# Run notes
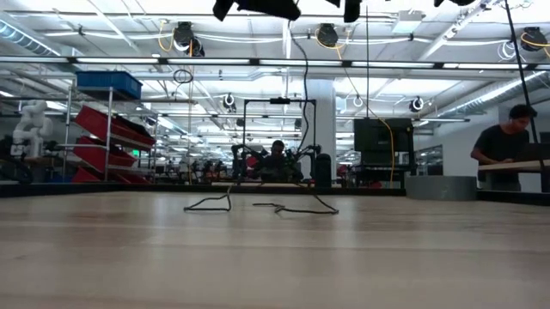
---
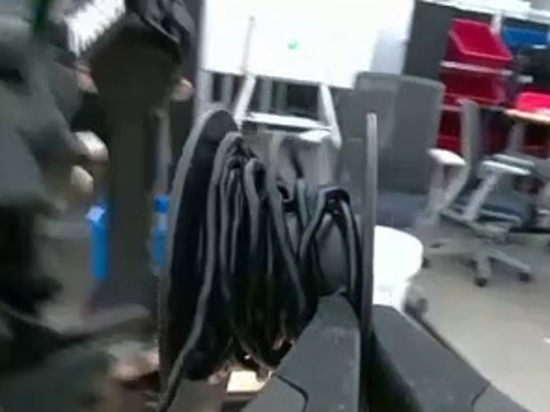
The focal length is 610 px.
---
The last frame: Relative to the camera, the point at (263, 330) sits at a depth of 0.4 feet.
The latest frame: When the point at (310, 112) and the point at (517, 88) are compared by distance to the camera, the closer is the point at (517, 88).
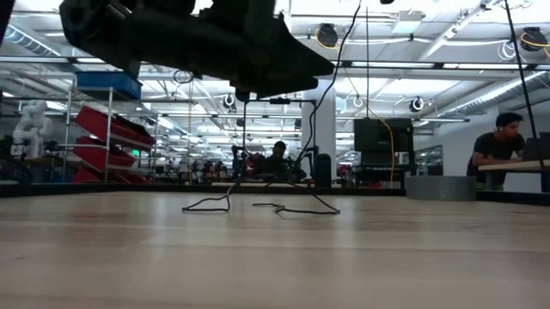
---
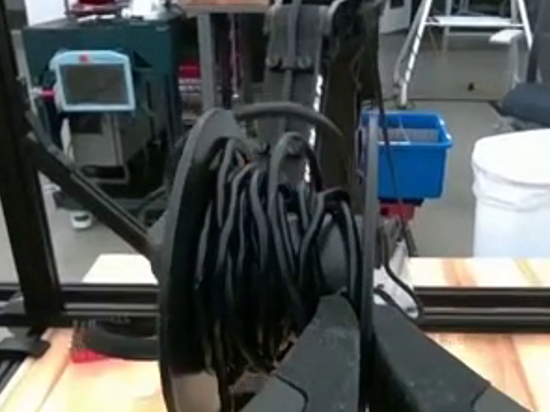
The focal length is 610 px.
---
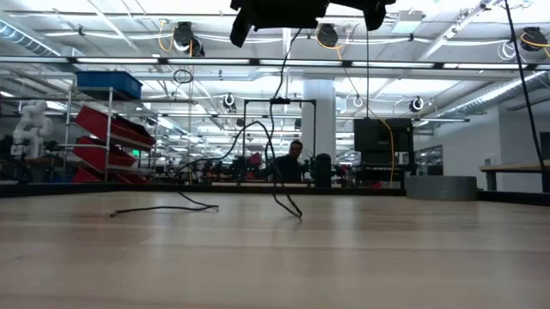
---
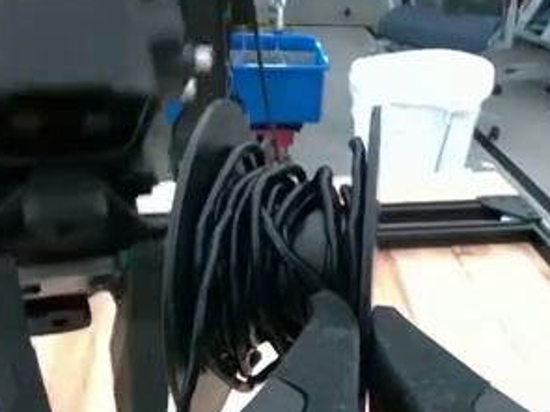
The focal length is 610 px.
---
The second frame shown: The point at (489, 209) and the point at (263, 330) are 11.8 feet apart.
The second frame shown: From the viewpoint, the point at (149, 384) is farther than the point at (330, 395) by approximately 1.7 feet.
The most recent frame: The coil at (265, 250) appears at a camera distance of 0.4 feet.
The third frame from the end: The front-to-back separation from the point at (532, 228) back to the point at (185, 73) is 3.2 feet.
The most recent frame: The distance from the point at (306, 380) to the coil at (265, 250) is 0.2 feet.
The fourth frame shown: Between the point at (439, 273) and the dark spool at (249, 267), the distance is 2.4 feet.
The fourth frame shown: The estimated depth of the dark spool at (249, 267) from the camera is 0.4 feet.
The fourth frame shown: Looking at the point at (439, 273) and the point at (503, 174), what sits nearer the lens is the point at (439, 273).
